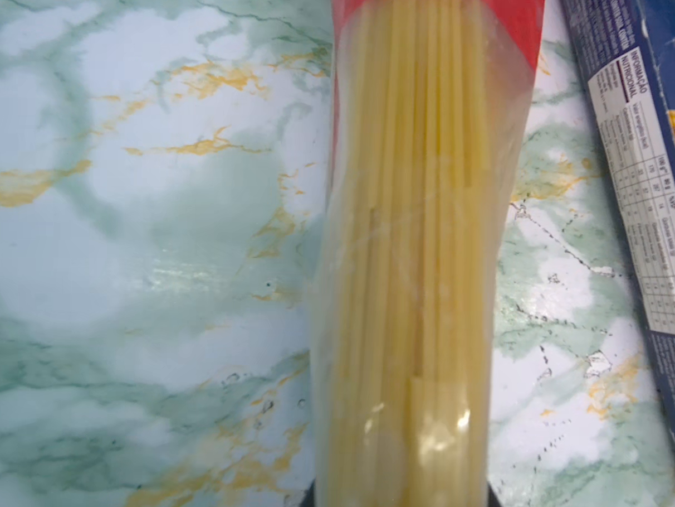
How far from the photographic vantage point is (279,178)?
13.5cm

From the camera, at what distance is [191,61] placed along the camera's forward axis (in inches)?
5.38

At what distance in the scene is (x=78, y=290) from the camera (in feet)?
0.42

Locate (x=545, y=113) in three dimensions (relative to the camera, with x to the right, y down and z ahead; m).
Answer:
(0.088, -0.055, 0.145)

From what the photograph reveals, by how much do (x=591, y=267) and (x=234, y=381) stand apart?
142 mm

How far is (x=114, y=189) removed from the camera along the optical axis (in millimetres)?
132

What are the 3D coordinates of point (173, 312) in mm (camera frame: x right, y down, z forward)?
(-50, 17, 130)

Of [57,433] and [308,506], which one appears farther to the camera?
[57,433]

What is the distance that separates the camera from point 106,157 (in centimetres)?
13.2

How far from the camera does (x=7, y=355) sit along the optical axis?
12.6 cm

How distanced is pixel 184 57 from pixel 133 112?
0.079 ft

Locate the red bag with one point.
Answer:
(417, 227)

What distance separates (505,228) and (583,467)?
9.2 centimetres

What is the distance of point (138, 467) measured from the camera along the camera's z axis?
12.6 cm

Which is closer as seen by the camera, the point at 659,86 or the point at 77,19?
the point at 659,86

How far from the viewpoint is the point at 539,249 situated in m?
0.14

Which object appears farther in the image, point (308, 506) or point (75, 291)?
point (75, 291)

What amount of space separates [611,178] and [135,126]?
183mm
